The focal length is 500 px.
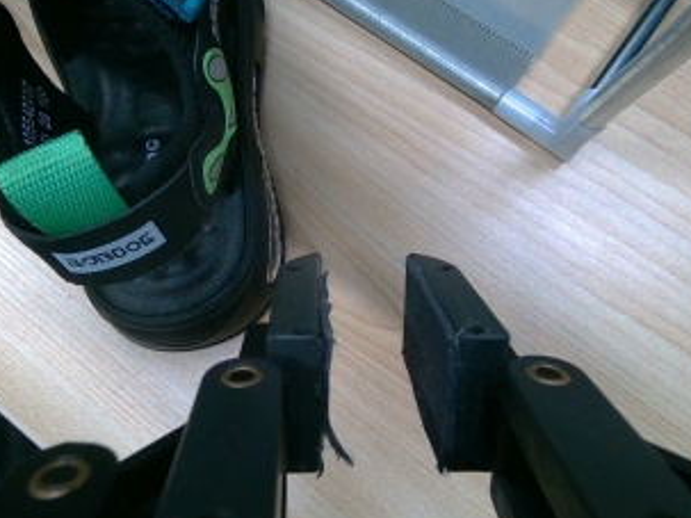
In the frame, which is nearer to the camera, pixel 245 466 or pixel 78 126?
pixel 245 466

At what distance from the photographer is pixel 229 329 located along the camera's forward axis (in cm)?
17.0

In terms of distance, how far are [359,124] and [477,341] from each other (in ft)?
0.472

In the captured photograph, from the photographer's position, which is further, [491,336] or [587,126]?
[587,126]

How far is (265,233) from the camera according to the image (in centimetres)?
17.1

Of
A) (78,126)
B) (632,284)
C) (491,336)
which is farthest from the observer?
(632,284)

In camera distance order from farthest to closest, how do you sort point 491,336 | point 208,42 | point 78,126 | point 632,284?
point 632,284 → point 78,126 → point 208,42 → point 491,336

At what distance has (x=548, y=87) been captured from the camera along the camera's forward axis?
20.5 cm

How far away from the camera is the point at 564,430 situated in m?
0.060

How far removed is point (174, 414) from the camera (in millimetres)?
183

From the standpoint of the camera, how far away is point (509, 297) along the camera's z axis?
0.192 m

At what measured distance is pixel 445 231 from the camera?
7.71 inches

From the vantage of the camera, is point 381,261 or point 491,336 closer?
point 491,336

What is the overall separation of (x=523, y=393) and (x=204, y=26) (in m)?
0.133

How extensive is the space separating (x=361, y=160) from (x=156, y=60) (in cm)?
8.6

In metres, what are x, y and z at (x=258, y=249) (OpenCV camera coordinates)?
(-0.030, -0.003, 0.168)

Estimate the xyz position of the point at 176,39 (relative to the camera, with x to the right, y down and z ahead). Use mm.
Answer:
(-46, -60, 132)

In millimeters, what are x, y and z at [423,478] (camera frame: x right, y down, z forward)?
(28, 80, 182)

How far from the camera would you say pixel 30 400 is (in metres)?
0.183

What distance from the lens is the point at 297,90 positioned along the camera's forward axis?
0.204 meters

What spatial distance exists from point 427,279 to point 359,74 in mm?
137

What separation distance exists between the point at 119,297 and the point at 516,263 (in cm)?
14.4
